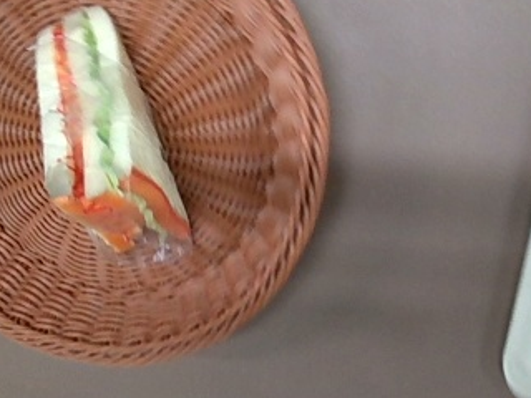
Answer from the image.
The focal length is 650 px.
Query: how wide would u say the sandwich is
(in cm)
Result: 6.2 cm.
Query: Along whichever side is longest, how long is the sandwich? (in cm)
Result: 15.2 cm.
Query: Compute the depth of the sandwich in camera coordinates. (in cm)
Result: 33.1 cm.
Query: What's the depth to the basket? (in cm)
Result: 38.8 cm.
